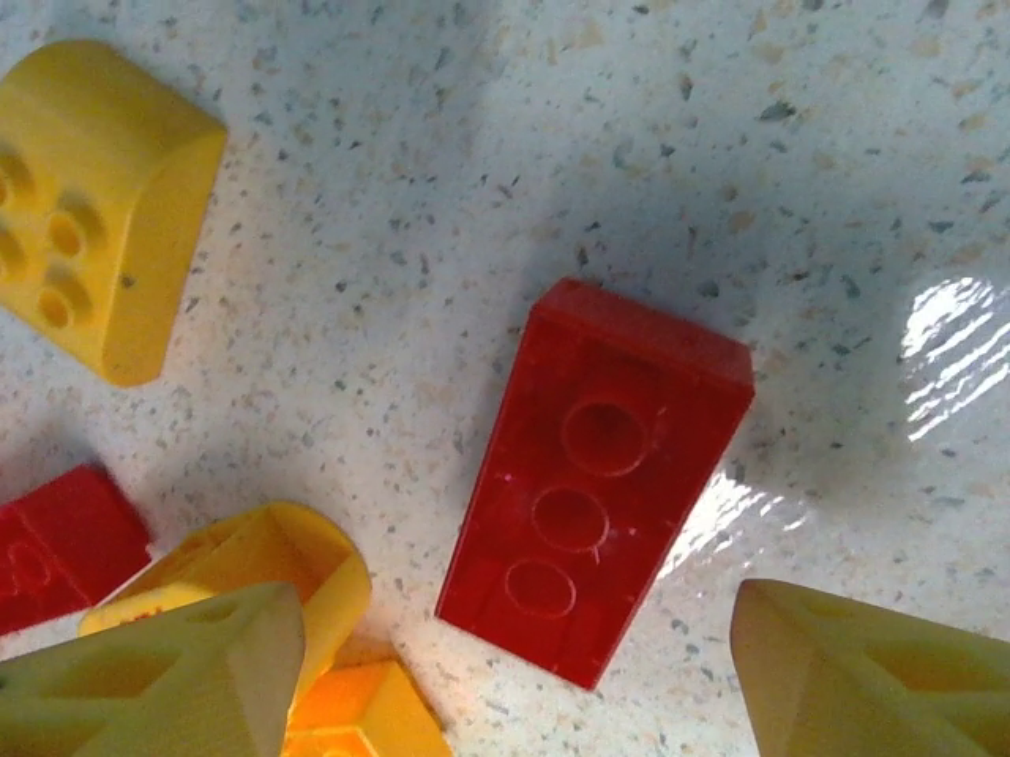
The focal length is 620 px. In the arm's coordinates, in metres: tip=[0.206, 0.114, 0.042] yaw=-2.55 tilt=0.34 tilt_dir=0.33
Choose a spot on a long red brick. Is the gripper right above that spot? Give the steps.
Long red brick: at (598, 481)
Spot straight below the gripper: (540, 564)
Offset right in the image ≈ 0.009 m
Offset up in the image ≈ 0.018 m
Image right, in the arm's axes = (cos(yaw), sin(yaw)) = (cos(-2.55), sin(-2.55)) = (-0.830, -0.558)
Image up, in the arm's axes = (-sin(yaw), cos(yaw)) = (0.558, -0.830)
Move = offset right * image right + offset up * image up = 0.009 * (-0.830, -0.558) + 0.018 * (0.558, -0.830) = (0.003, -0.020) m
New position = tip + move = (0.206, 0.114) + (0.003, -0.020) = (0.209, 0.094) m
Distance to move = sqrt(0.003^2 + (-0.020)^2) = 0.02022 m
Lined up (within 0.02 m)? 0.02022 >= 0.02, so no
